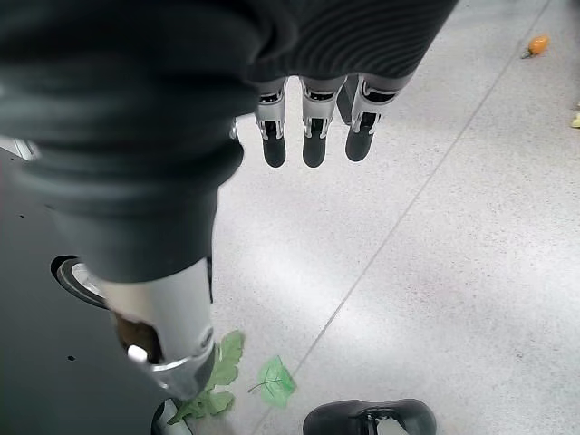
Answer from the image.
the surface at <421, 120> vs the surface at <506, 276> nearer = surface at <506, 276>
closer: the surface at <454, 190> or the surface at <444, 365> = surface at <444, 365>
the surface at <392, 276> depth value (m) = 0.521
